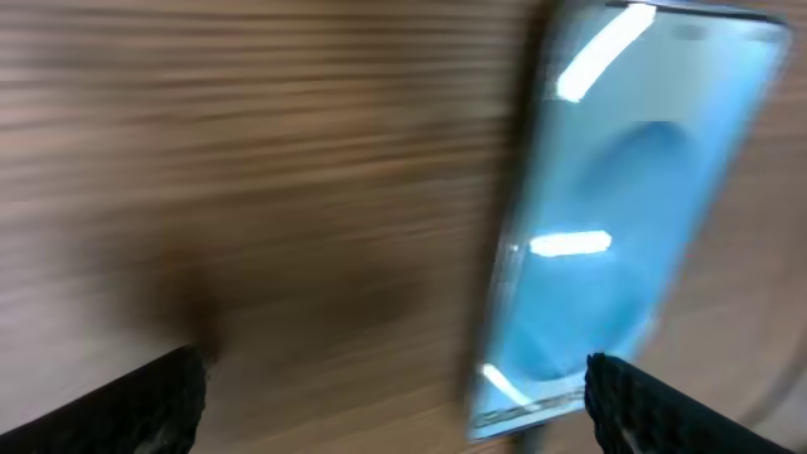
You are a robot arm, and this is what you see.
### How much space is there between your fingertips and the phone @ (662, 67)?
My estimate: 98 millimetres.

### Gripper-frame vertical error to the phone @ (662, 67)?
Move 64 millimetres up.

